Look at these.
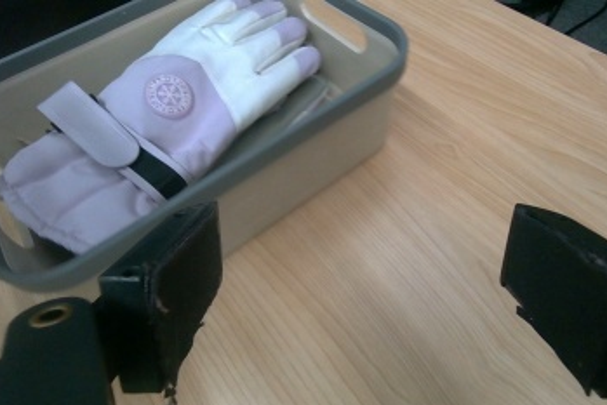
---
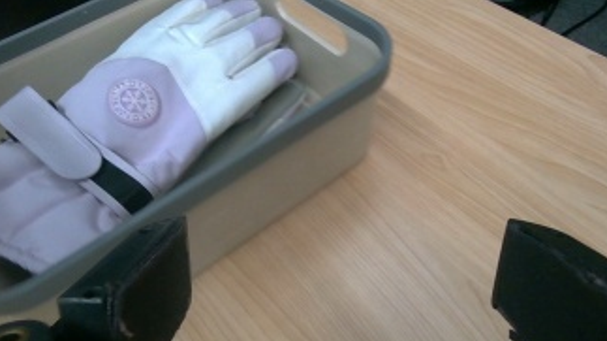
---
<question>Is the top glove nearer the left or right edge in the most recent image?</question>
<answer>left</answer>
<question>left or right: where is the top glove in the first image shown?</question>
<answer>left</answer>
